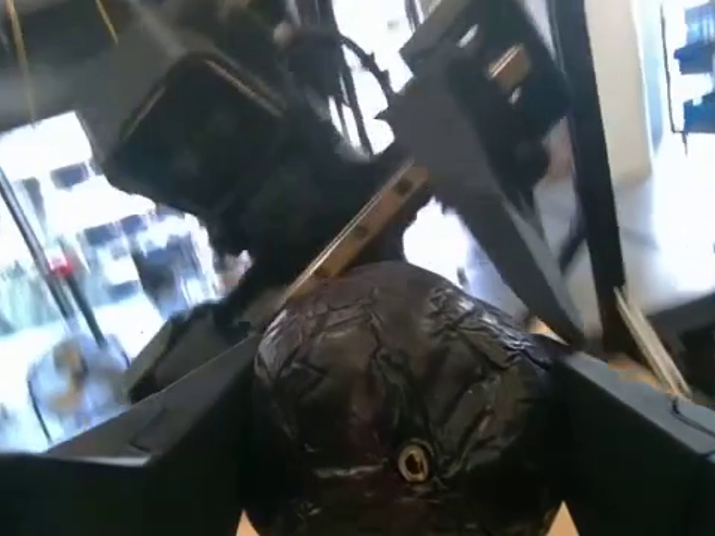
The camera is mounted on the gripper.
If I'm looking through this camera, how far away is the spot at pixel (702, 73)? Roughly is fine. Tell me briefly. The camera sees the spot at pixel (702, 73) at a depth of 3.6 metres.
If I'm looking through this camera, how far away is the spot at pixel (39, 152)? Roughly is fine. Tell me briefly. The camera sees the spot at pixel (39, 152) at a depth of 3.9 metres.
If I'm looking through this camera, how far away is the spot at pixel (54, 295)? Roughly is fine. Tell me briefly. The camera sees the spot at pixel (54, 295) at a depth of 4.0 metres.
